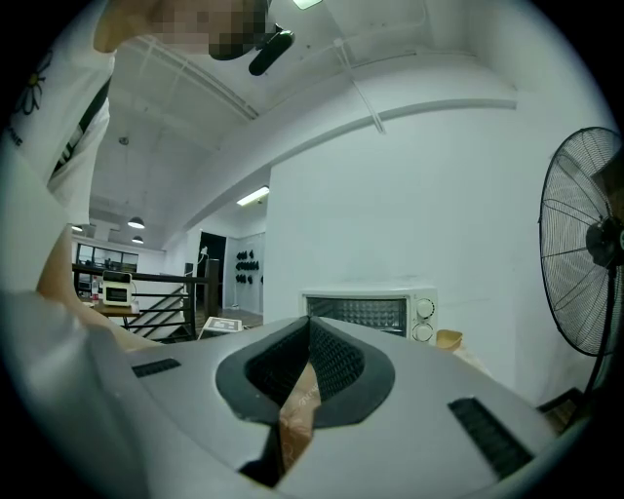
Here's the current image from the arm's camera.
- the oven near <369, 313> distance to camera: 56.3 centimetres
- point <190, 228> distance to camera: 263.8 centimetres
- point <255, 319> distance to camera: 299.8 centimetres
